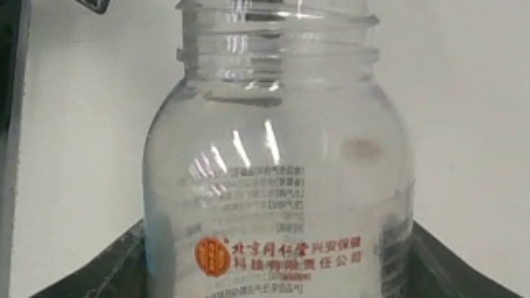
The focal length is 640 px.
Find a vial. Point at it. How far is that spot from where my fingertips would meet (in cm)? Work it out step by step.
Where the fingertips would meet: at (281, 232), depth ≈ 14.9 cm
Vial: at (278, 163), depth ≈ 10.1 cm
Forward = object depth - fingertip depth = 10.1 - 14.9 = -4.8 cm
Right of the fingertips ≈ 0.0 cm
Down from the fingertips ≈ -1.6 cm
Distance = sqrt(forward^2 + right^2 + down^2) = sqrt((-4.8)^2 + 0.0^2 + (-1.6)^2) = 5.1 cm
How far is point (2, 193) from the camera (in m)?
0.49
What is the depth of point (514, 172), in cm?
47.8
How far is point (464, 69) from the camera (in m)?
0.54
